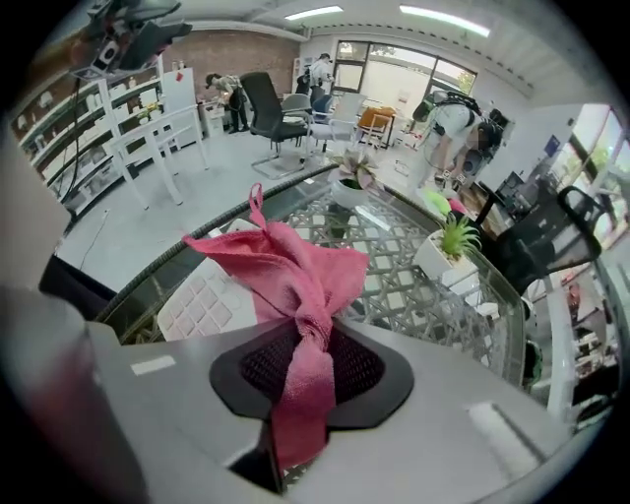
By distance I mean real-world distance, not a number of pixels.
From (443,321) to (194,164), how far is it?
8.685ft

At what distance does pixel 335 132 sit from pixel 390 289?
1.680m

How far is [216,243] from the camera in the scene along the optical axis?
0.378 ft

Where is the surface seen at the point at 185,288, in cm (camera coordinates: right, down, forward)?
(-13.2, 4.3, 11.8)

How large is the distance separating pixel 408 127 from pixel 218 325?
4.548 metres

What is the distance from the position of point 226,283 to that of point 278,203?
16.0 cm

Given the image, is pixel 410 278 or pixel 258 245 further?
pixel 410 278

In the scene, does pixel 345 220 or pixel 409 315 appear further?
pixel 345 220

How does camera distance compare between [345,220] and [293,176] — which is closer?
[345,220]

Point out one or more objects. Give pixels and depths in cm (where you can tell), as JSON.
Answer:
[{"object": "white pot", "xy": [349, 181]}, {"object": "small potted plant", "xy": [452, 242], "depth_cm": 15.0}, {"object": "pink cloth", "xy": [294, 280], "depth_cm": 10.8}]

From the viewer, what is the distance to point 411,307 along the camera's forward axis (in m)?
0.169

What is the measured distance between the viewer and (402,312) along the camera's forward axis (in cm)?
16.5

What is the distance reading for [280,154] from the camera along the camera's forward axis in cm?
182.4

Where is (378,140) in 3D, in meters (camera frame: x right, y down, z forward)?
(1.273, -2.174, 2.541)

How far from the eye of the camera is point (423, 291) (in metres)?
0.183

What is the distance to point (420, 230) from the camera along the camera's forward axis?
254 mm

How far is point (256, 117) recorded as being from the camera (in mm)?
1118

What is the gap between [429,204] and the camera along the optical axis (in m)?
1.086
